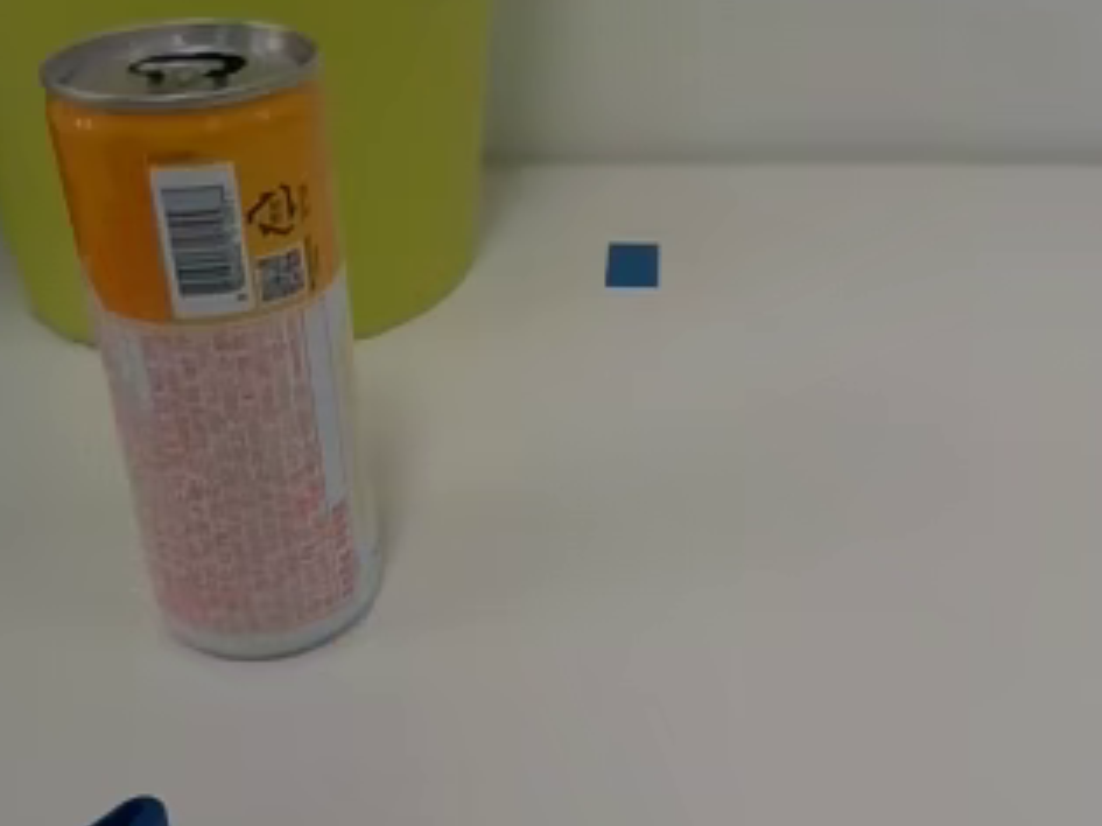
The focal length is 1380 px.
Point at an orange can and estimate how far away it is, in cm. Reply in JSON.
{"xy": [211, 334], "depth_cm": 26.8}
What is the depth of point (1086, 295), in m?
0.49
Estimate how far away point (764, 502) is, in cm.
37.4
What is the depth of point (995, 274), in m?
0.50
